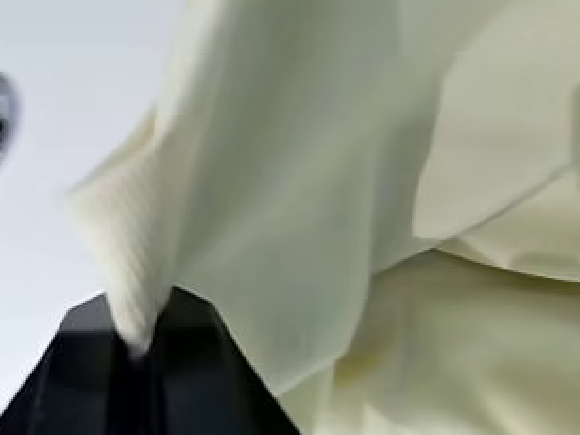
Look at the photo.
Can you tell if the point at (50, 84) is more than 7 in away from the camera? yes
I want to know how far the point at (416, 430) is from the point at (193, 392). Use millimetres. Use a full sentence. From the point at (416, 430) to the point at (193, 392) it is 91 mm.
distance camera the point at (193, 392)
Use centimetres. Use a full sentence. The camera sees the point at (193, 392) at a depth of 6.4 cm.
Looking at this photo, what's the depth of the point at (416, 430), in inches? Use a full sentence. In this image, the depth of the point at (416, 430) is roughly 5.5 in.
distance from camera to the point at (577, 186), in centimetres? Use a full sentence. The estimated depth of the point at (577, 186) from the camera is 14.5 cm.
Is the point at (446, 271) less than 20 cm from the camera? yes
